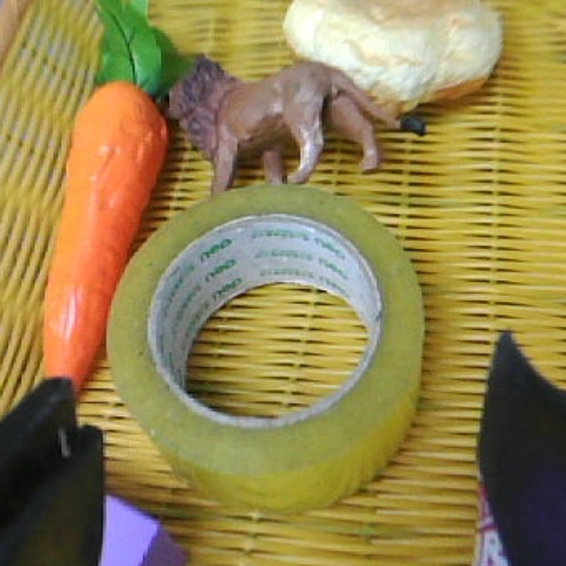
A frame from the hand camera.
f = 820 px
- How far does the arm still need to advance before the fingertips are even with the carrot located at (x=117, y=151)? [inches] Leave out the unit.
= 9
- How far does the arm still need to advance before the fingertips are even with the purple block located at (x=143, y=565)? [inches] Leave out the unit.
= 4
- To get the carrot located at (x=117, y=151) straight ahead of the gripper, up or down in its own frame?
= down
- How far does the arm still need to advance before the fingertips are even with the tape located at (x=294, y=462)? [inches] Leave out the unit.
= 4
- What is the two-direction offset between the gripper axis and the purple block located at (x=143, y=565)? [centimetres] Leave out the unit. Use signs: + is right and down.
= (-4, 11)
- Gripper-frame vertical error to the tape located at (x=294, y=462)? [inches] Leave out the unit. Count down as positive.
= 4
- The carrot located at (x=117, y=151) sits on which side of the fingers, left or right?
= left
